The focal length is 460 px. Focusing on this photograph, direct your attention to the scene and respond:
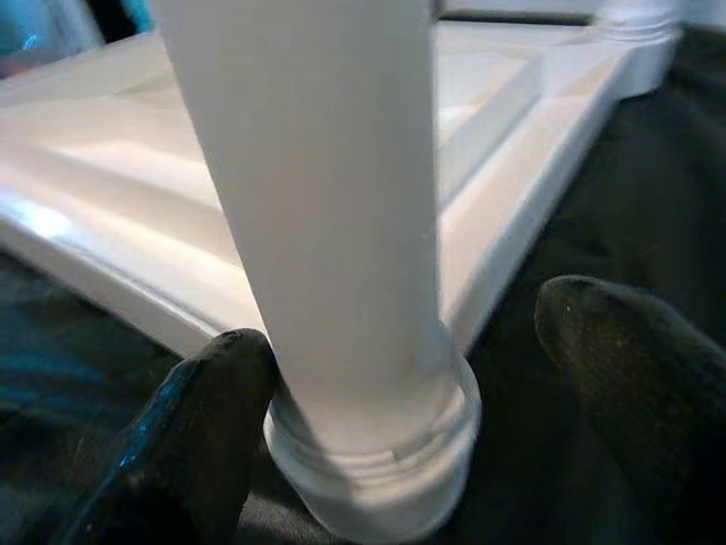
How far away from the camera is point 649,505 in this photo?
0.066 metres

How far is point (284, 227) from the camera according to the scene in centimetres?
6.7

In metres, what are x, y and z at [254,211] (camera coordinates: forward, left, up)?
(0.067, 0.016, 0.008)

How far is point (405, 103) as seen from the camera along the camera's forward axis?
6.2 cm

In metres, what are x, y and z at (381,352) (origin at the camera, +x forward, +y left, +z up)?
(0.082, -0.003, -0.015)

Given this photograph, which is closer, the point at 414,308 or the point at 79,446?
the point at 414,308

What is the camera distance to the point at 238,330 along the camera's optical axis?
0.285 feet

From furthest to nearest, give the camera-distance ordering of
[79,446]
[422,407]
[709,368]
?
[79,446] > [422,407] > [709,368]

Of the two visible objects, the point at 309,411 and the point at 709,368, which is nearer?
the point at 709,368

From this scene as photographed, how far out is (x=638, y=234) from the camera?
21.8 cm

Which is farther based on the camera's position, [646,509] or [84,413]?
[84,413]

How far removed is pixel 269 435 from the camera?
0.097 metres

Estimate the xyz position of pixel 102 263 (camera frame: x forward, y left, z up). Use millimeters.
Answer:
(172, 98, 1)

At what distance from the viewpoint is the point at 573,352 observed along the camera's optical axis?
8.6 centimetres

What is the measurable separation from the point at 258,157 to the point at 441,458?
2.61 inches

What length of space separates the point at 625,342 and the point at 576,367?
0.013 m

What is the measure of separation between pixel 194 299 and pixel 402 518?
0.091 metres

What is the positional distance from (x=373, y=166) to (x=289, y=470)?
0.216 ft

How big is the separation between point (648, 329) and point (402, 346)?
0.040 meters

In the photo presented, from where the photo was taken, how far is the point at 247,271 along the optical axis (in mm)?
80

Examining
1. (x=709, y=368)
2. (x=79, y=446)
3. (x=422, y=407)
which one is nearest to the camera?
(x=709, y=368)

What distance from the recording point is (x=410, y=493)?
0.290 feet

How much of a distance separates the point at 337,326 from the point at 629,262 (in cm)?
17.0
